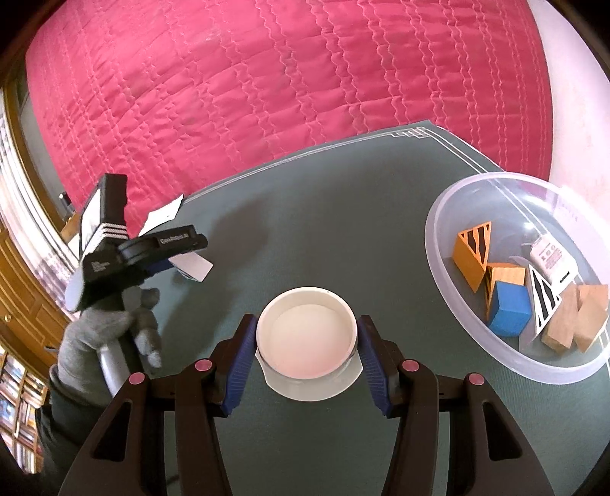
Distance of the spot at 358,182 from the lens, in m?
I'd estimate 0.321m.
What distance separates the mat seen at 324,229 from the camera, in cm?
Looks like 27.2cm.
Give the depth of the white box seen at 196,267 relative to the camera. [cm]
Close to 28.6cm.
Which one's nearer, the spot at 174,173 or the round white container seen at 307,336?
The nearer one is the round white container seen at 307,336.
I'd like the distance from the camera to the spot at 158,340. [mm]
Estimated at 175mm.
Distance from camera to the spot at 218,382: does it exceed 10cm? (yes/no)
No
